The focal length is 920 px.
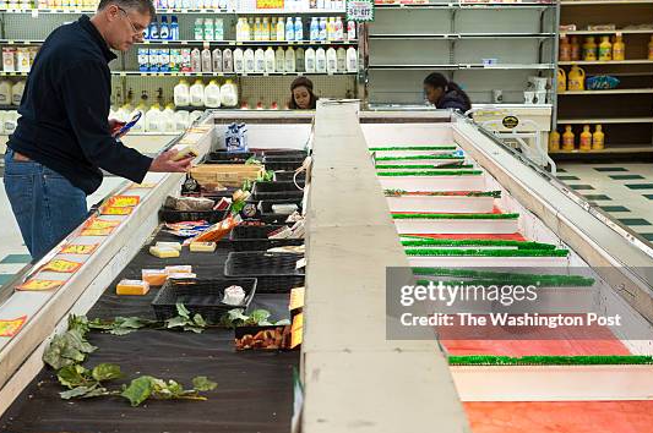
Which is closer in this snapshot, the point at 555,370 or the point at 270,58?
the point at 555,370

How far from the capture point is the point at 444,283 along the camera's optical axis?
261cm

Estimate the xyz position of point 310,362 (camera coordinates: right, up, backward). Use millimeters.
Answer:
(-24, -218, -1373)

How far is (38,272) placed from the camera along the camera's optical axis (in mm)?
2621

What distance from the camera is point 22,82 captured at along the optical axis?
397 inches

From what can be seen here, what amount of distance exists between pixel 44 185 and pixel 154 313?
3.68 feet

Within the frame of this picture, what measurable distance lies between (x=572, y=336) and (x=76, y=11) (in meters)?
8.02

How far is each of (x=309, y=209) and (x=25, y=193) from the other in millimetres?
1690

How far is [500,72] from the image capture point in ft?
35.8

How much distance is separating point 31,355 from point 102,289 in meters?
0.74

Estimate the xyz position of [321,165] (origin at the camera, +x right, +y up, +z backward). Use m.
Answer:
(-0.02, 0.17, -3.08)

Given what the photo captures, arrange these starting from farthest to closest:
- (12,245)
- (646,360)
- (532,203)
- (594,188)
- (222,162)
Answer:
(594,188) > (12,245) > (222,162) > (532,203) > (646,360)

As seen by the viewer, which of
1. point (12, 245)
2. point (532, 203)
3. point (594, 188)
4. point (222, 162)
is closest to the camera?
point (532, 203)

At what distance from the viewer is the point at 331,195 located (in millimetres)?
2514

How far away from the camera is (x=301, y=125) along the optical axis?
21.0 ft

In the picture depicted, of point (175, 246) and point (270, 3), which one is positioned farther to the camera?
point (270, 3)

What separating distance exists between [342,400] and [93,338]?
146 cm

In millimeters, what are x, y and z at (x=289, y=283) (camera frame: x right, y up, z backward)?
(-120, -218, -3010)

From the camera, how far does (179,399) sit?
2.15 metres

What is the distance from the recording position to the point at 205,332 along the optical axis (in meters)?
2.61

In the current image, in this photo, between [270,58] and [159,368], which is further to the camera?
[270,58]

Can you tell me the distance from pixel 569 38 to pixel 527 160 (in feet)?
23.7

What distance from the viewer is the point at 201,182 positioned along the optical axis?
4.94 m
